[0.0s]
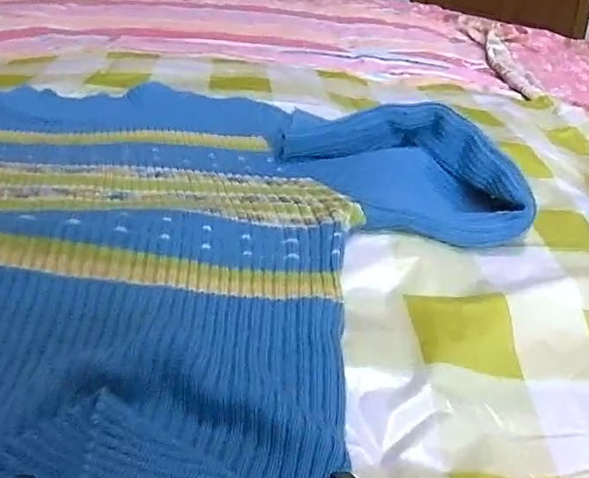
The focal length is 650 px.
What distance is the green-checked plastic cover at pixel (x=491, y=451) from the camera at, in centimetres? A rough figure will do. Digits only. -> 25
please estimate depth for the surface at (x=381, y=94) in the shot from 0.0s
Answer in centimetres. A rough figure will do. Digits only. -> 66
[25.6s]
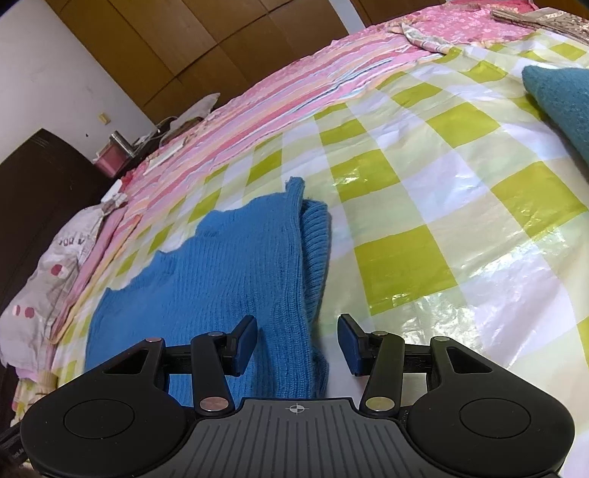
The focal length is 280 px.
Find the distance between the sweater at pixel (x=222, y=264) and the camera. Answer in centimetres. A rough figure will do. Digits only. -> 24
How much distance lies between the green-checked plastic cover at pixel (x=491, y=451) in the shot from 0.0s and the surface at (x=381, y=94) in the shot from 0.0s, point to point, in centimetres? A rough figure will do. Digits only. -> 47
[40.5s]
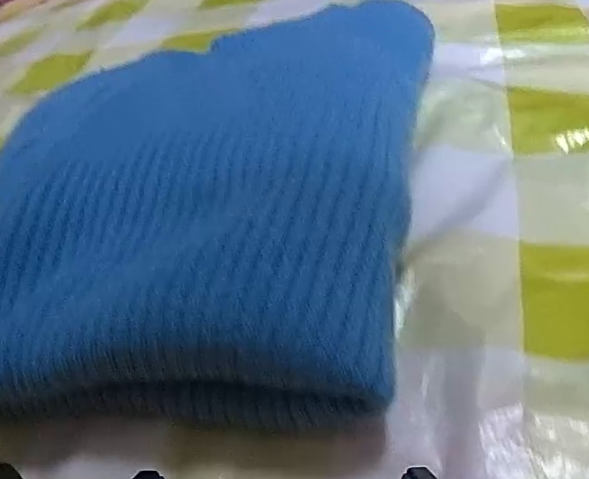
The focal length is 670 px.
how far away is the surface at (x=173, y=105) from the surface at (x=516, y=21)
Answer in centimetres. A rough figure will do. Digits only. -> 23
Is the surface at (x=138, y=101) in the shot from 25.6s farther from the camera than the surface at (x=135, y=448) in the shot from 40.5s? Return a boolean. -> true
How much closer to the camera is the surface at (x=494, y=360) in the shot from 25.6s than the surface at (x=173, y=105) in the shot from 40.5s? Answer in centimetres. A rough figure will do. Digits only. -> 16
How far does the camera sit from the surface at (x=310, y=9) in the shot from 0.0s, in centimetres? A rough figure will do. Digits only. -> 102
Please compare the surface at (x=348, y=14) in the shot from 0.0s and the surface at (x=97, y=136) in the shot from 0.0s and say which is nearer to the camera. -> surface at (x=97, y=136) in the shot from 0.0s
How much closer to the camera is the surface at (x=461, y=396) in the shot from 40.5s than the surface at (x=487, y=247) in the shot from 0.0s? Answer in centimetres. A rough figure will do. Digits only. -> 19
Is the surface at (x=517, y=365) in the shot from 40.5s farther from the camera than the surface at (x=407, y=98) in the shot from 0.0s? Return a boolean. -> false
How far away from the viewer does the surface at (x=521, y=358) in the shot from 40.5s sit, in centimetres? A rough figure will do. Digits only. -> 20
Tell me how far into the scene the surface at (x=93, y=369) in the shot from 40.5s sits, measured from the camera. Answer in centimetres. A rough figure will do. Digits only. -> 19
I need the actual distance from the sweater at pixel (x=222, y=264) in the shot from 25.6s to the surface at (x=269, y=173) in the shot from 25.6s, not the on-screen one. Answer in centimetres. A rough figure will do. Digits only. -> 16
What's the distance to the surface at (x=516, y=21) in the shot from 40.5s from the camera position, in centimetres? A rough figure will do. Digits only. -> 38
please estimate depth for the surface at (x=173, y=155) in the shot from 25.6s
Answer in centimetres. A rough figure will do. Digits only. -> 95
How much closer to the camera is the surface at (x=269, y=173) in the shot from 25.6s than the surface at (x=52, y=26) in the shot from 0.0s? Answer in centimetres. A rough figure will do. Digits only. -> 47
